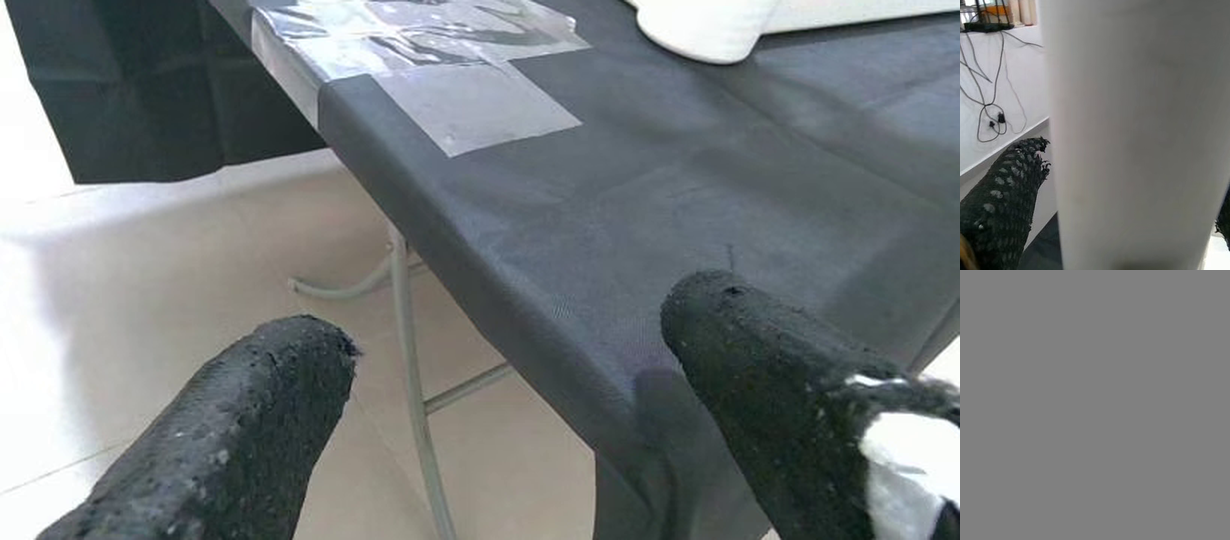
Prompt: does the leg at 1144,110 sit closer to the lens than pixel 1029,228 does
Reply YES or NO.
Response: YES

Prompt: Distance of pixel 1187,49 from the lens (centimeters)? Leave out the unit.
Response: 3.6

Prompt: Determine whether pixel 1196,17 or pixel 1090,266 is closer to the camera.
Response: pixel 1196,17

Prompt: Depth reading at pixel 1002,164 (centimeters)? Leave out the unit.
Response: 7.3

